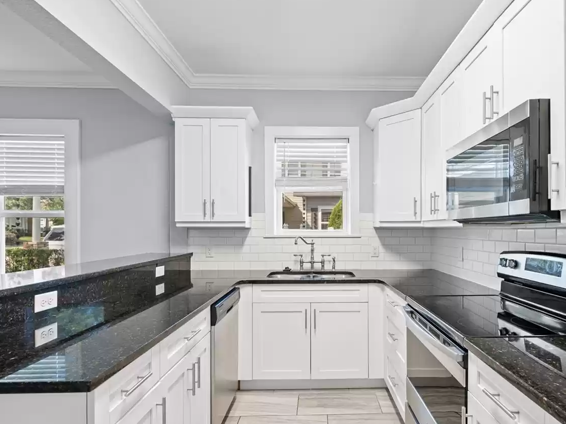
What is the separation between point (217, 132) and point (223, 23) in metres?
0.88

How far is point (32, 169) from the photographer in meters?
3.99

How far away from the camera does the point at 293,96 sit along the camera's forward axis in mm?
3882

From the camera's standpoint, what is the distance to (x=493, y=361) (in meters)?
1.16

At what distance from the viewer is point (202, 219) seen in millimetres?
3508

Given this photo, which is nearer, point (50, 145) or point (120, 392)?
point (120, 392)

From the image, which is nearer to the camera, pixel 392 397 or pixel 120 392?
pixel 120 392

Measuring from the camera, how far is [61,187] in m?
3.97

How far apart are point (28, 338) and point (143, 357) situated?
404mm

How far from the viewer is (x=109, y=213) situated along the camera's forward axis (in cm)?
390

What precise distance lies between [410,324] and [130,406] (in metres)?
1.37

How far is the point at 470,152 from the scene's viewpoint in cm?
194

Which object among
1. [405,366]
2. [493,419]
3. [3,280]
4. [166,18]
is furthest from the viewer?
[166,18]

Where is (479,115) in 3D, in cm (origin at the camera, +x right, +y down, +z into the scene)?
(98, -48, 199)

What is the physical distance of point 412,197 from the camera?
3.10 meters

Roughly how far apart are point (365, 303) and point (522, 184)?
1.90 meters

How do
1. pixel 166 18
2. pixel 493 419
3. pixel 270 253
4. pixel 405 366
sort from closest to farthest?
pixel 493 419 < pixel 405 366 < pixel 166 18 < pixel 270 253

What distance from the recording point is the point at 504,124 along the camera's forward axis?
1.59 m

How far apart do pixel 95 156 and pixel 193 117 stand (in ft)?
3.49

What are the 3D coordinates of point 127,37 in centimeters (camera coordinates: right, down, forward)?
(-97, -110, 277)

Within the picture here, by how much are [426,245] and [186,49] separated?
263cm

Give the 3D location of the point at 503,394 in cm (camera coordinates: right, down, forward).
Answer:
(64, 53, 112)

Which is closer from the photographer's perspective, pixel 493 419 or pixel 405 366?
pixel 493 419
